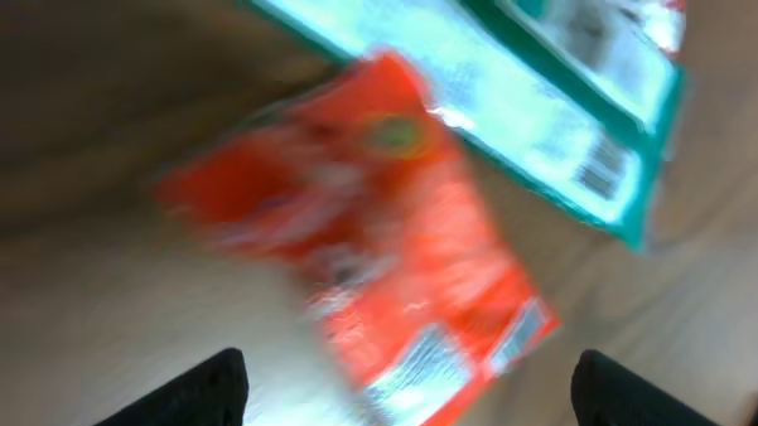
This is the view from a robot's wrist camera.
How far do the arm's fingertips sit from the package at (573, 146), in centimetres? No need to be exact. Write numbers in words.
Eighteen centimetres.

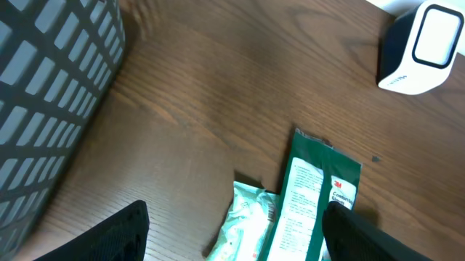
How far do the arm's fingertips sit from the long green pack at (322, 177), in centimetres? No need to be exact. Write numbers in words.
Twenty-six centimetres.

